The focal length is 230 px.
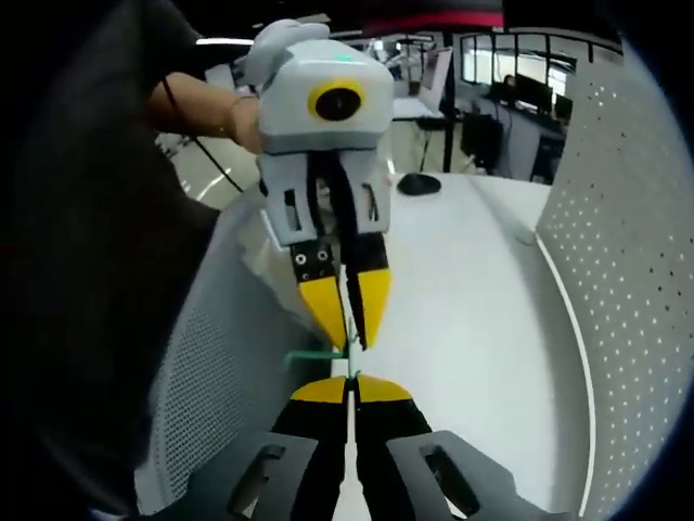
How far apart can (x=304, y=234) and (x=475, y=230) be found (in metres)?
0.370

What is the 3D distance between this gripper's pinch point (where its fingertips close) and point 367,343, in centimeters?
1.2

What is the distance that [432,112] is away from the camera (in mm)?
597

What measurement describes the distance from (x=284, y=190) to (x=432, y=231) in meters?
0.324

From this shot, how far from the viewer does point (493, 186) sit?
1.568 ft

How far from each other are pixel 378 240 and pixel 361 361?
181 mm

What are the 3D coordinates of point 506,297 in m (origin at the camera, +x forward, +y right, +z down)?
(0.287, 0.235, 0.044)

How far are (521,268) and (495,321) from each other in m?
0.126

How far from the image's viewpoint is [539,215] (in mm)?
395

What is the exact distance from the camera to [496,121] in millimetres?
1694

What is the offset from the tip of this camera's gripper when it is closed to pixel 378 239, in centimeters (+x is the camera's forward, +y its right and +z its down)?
(0.7, 0.5, -7.3)

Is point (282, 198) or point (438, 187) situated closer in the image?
point (282, 198)

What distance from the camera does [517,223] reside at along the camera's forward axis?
1.264 ft

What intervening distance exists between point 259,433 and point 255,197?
0.853ft

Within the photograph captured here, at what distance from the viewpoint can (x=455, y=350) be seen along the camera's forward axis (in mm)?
254

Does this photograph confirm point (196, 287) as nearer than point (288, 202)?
No

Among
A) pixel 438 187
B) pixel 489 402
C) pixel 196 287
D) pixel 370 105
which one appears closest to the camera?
pixel 370 105

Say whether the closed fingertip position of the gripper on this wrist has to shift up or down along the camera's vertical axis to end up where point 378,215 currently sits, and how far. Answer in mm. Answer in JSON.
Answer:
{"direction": "up", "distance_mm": 87}

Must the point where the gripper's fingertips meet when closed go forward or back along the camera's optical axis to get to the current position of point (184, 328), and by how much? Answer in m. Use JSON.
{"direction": "forward", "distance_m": 0.030}

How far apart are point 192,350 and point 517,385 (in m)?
0.362

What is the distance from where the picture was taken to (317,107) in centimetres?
8.9

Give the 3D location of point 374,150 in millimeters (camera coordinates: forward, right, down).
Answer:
(138, 16, -79)

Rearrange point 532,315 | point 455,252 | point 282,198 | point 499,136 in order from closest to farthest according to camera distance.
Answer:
1. point 282,198
2. point 532,315
3. point 455,252
4. point 499,136

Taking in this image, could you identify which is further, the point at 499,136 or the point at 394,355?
the point at 499,136

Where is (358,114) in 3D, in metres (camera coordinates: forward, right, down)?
(0.099, 0.004, -0.079)

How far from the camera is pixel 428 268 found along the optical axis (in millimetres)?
339

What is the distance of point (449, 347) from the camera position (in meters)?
0.257
